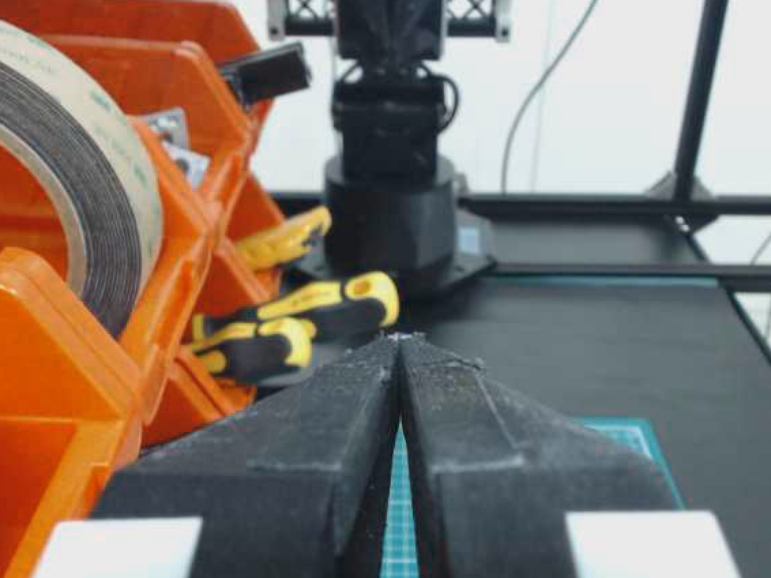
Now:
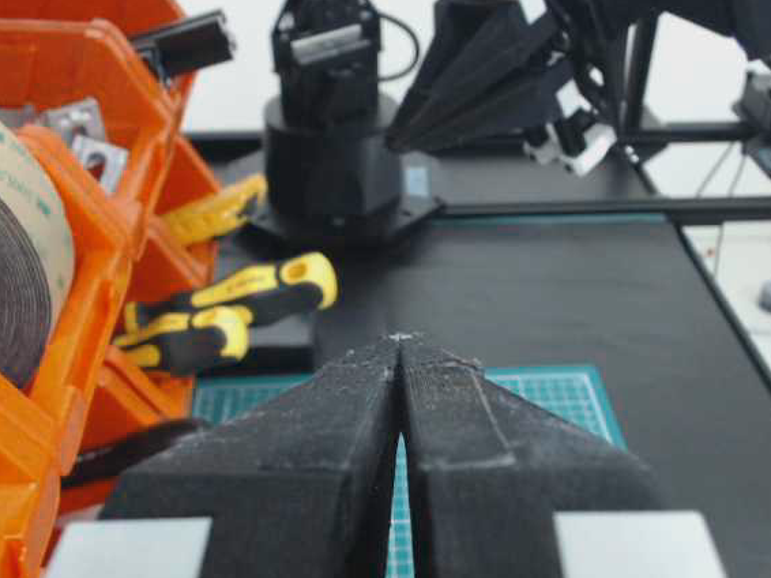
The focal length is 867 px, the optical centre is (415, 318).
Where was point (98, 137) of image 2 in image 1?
[183, 145]
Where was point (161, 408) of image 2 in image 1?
[224, 409]
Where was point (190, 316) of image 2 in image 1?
[256, 326]
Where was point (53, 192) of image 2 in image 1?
[149, 165]
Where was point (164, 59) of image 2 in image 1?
[244, 85]
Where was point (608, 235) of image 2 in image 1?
[660, 297]
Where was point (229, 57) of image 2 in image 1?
[305, 85]
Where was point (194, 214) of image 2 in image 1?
[260, 242]
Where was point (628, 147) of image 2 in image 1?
[679, 217]
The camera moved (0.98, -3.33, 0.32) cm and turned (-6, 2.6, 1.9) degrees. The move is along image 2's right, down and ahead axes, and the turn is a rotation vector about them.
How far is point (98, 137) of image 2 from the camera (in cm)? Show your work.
Same point in image 1: (183, 145)
Lens distortion: small
Corrected for the turn = (183, 145) rotated by (6, -2.6, -1.9) degrees = (126, 54)
Shift in y = 54 − 137 = -83 px
Pixels from centre = 54 − 318 = -264 px
Depth = (focal length × move down − pixels from centre × move ahead) ÷ shift = (867 × (-3.33) − (-264) × 0.32) ÷ (-83) = (-2887.11 − (-84.48)) ÷ (-83) = -2802.63 ÷ (-83) = 33.8 cm
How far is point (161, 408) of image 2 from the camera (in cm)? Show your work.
Same point in image 1: (224, 409)
Lens distortion: small
Corrected for the turn = (224, 409) rotated by (6, -2.6, -1.9) degrees = (185, 325)
Shift in y = 325 − 408 = -83 px
Pixels from centre = 325 − 318 = 7 px
Depth = (focal length × move down − pixels from centre × move ahead) ÷ shift = (867 × (-3.33) − 7 × 0.32) ÷ (-83) = (-2887.11 − 2.24) ÷ (-83) = -2889.35 ÷ (-83) = 34.8 cm
